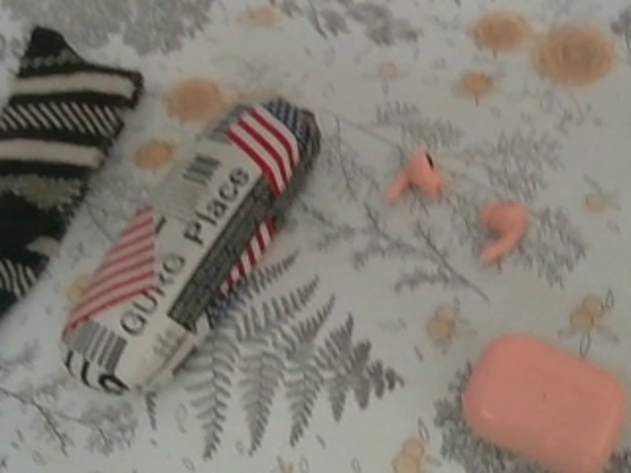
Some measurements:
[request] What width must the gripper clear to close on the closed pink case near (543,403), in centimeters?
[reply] 6.2 cm
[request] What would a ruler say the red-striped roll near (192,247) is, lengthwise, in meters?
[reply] 0.160 m
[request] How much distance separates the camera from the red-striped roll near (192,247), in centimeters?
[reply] 34.4 cm
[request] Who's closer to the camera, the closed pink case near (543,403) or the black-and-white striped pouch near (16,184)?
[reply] The closed pink case
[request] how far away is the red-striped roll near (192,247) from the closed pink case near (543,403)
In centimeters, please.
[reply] 16.2 cm
